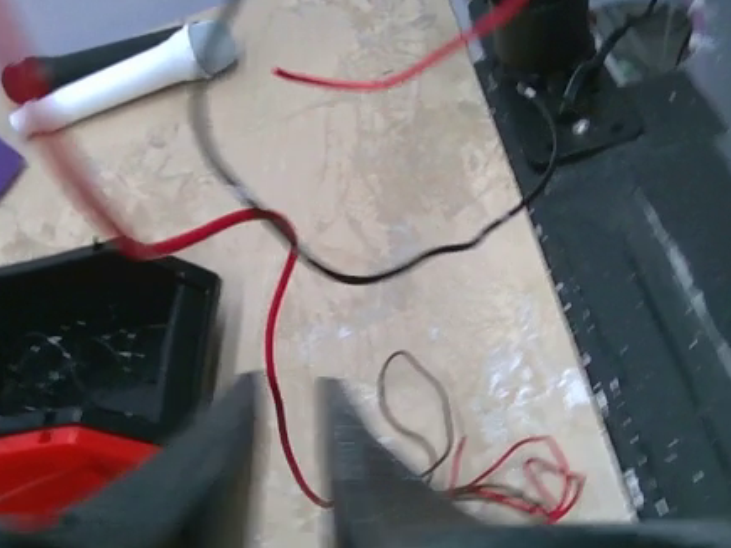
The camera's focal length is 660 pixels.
**Question:** Is the spot at pixel (597,459) less than 24 centimetres away from where the picture was taken?
**Answer:** no

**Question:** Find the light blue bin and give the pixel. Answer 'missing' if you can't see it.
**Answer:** missing

**Question:** Distance to the spot at pixel (96,66) exceeds distance to the spot at pixel (479,98) by how much, in cm? Digits only.
**Answer:** 13.3

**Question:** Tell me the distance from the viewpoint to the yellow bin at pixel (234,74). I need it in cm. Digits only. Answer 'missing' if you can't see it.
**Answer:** missing

